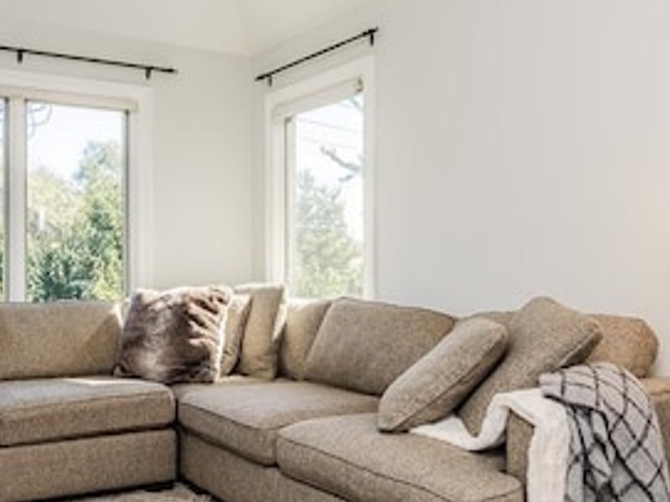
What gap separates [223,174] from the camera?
499 cm

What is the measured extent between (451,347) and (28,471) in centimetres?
183

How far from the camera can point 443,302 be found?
3.80 meters

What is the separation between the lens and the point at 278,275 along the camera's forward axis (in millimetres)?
4925

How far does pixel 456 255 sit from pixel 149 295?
5.13ft

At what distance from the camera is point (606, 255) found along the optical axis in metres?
3.11

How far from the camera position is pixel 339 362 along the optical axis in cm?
364

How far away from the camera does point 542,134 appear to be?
132 inches

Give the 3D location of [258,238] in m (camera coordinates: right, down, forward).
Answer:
(-0.51, -0.08, 5.06)

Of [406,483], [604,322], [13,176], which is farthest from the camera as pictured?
[13,176]

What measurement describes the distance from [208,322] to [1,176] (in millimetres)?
1504

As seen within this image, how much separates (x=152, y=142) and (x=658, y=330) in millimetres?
3017

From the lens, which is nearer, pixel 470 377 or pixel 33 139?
pixel 470 377

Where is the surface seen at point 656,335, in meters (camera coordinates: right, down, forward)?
(1.11, 0.30, 2.95)

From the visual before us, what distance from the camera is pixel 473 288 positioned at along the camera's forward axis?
366 cm

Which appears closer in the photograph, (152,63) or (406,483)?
(406,483)

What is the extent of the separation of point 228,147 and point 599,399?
3.25 metres

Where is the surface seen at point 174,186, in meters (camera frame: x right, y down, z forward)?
(-1.01, -0.40, 4.79)

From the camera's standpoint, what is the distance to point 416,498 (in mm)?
2270

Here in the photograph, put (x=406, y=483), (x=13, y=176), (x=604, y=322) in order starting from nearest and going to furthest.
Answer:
(x=406, y=483)
(x=604, y=322)
(x=13, y=176)

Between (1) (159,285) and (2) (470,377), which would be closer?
(2) (470,377)

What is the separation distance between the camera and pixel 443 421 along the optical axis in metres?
2.78

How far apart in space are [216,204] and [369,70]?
136cm
